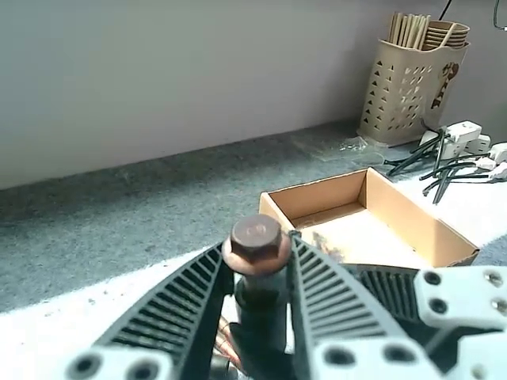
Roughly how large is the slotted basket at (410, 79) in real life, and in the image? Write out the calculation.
Real size ≈ 15.0 cm
Edges: (395, 145), (422, 51)
Size in the image = √((422 − 395)² + (145 − 51)²) = 98 px
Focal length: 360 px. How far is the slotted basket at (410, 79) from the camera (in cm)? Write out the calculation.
Depth = focal length × real size / size in the image = 360 × 15.0 / 98 = 55.1 cm
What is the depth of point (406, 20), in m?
0.545
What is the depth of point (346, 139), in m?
0.597
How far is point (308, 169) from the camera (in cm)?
51.9
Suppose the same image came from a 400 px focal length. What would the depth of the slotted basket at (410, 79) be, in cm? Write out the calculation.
Depth = focal length × real size / size in the image = 400 × 15.0 / 98 = 61.2 cm
